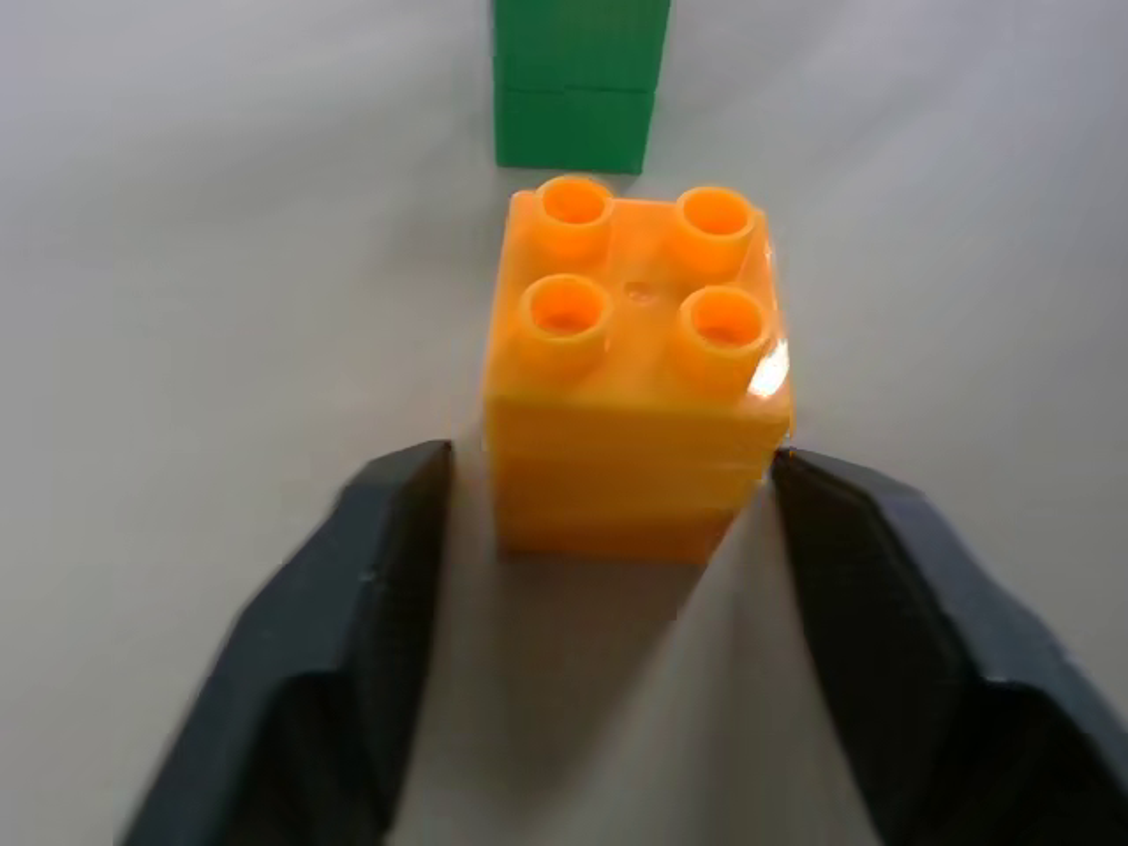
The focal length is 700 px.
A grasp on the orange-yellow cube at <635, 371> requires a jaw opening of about 1.3 in.
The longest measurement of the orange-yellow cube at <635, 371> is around 1.8 in.
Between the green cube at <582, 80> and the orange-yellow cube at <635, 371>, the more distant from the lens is the green cube.
